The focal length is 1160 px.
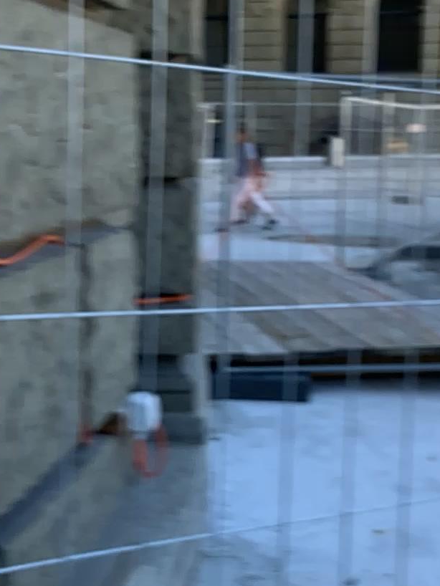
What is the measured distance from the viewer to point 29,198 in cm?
231

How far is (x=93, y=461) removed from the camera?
282cm

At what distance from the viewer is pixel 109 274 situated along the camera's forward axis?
9.57 ft

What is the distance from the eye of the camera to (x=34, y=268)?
7.83ft

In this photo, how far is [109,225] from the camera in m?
2.93
